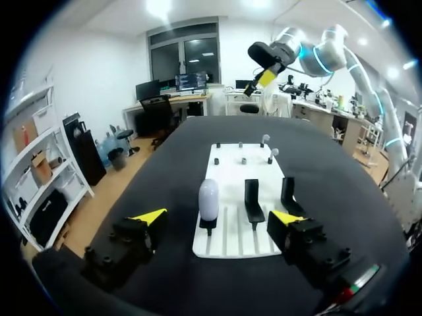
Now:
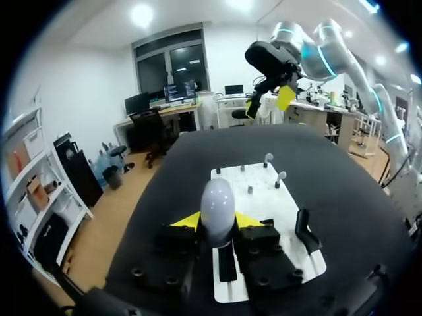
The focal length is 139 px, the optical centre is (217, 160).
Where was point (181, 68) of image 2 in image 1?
[194, 60]
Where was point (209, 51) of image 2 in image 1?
[223, 44]
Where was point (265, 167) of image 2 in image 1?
[261, 147]
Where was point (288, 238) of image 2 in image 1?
[272, 205]
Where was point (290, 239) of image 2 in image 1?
[274, 205]
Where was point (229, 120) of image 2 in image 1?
[237, 113]
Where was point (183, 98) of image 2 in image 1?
[194, 88]
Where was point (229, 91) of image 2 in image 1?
[240, 85]
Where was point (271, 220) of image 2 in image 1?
[258, 180]
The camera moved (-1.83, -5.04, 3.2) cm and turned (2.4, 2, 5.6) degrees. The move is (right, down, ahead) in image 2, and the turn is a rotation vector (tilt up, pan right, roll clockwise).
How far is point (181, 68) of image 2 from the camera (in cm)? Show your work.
Match in image 1: (194, 60)
Lens distortion: too large to triangulate
Depth ≈ 231.7 cm
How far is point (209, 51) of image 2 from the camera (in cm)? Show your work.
Match in image 1: (223, 44)
Lens distortion: too large to triangulate
Depth ≈ 206.9 cm
